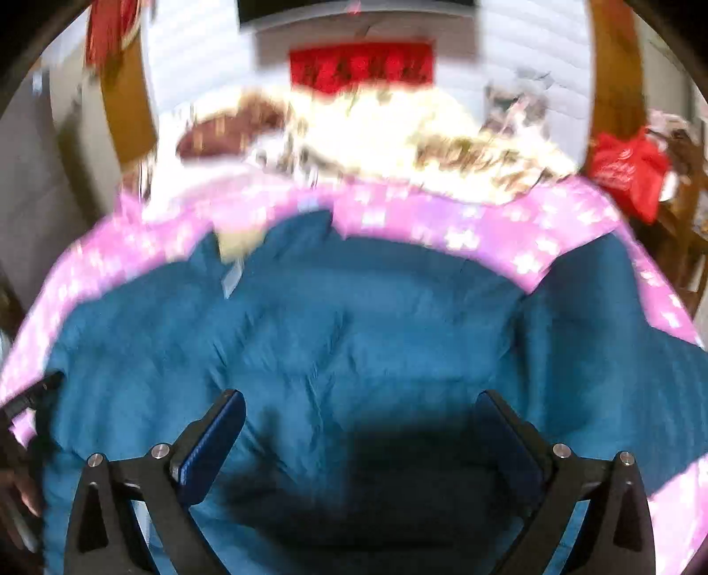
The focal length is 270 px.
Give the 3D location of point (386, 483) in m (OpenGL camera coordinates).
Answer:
(0.016, -0.091, -0.127)

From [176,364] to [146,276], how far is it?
15.4 centimetres

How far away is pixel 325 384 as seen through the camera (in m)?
0.18

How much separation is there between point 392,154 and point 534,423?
0.68 m

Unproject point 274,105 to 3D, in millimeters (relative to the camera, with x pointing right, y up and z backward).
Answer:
(-192, 491, -482)

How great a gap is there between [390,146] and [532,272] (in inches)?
20.85

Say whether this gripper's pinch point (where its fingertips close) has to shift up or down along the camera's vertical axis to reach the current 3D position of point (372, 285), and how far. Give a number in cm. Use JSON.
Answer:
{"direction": "up", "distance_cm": 5.9}

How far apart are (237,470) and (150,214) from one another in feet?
2.17

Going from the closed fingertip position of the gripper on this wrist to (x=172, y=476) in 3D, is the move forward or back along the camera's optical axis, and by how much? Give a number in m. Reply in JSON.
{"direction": "back", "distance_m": 0.075}

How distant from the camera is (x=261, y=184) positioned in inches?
21.06

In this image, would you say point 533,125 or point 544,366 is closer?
point 544,366

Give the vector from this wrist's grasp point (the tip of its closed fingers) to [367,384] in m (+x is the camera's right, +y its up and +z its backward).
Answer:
(0.006, -0.009, -0.044)

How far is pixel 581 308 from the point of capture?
12.0 cm

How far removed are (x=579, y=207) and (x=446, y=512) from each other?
576 millimetres

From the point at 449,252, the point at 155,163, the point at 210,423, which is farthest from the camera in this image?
the point at 155,163

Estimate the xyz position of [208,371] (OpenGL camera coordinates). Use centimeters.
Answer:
(-11.6, -4.5, -18.9)

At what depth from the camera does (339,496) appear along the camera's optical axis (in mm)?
123

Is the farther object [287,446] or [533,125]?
[533,125]

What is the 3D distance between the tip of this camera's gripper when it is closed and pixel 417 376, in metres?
0.06

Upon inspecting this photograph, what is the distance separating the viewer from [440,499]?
0.11 m

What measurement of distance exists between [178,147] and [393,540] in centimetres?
74.2

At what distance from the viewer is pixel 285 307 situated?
0.722 ft

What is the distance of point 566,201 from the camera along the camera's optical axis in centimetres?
39.9

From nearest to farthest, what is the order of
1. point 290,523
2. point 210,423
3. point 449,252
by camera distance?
1. point 210,423
2. point 290,523
3. point 449,252

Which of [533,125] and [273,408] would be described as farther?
[533,125]

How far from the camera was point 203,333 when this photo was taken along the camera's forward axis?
0.699 feet

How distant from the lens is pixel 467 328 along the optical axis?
192 millimetres
